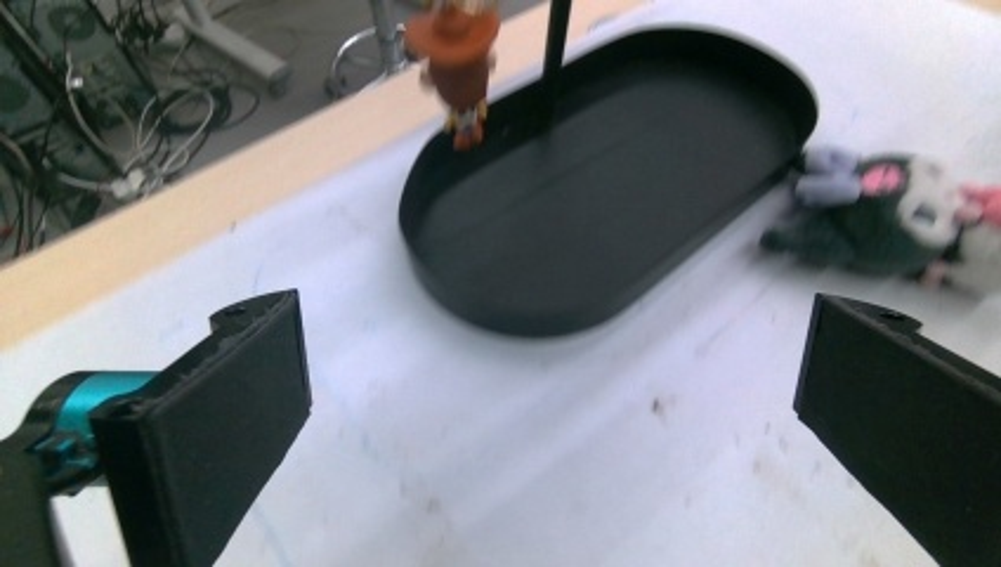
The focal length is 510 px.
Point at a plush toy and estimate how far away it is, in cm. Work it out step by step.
Position in the image: (891, 220)
Opposite edges: (878, 275), (899, 156)
Size in the image = √((899 - 878)² + (275 - 156)²) = 121 px
Actual size ≈ 6.3 cm
Distance from the camera = focal length · actual size / size in the image = 510 · 6.3 / 121 = 26.6 cm
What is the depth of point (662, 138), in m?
0.355
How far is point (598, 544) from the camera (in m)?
0.216
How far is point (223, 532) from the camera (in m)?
0.067
